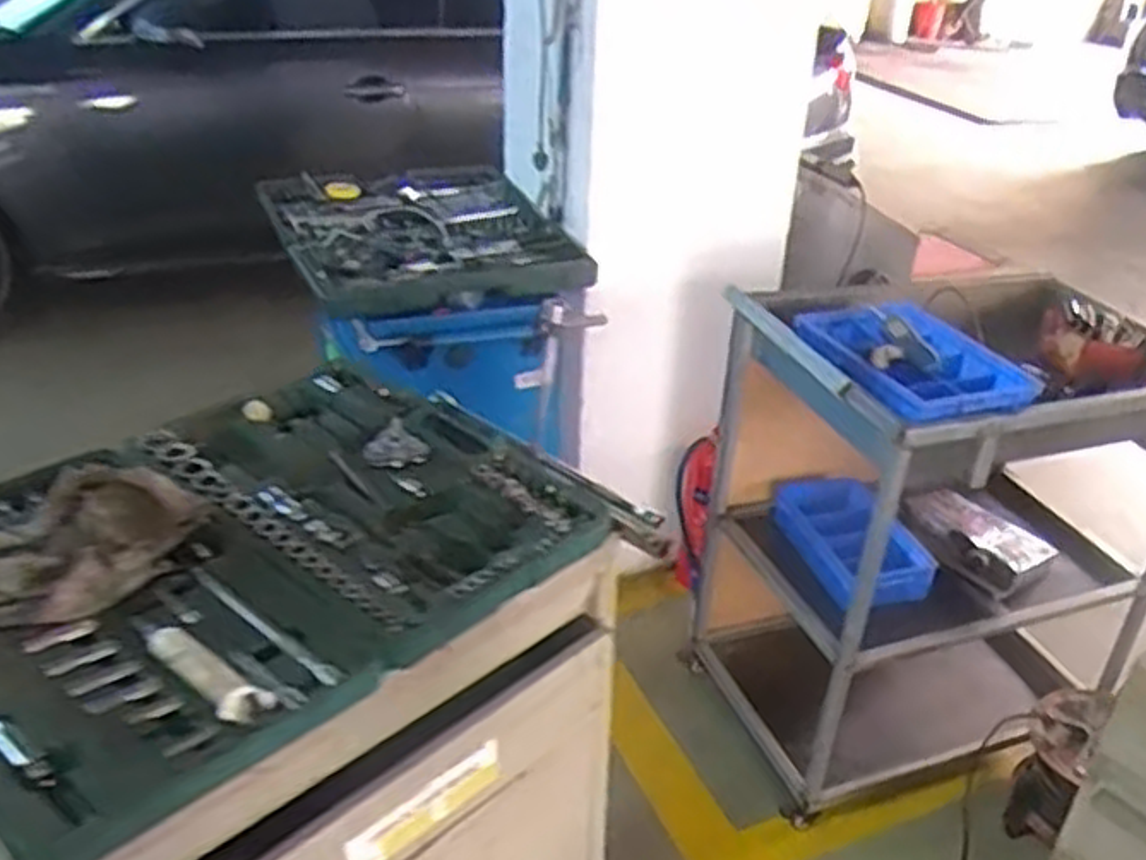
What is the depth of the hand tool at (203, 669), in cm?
101.5
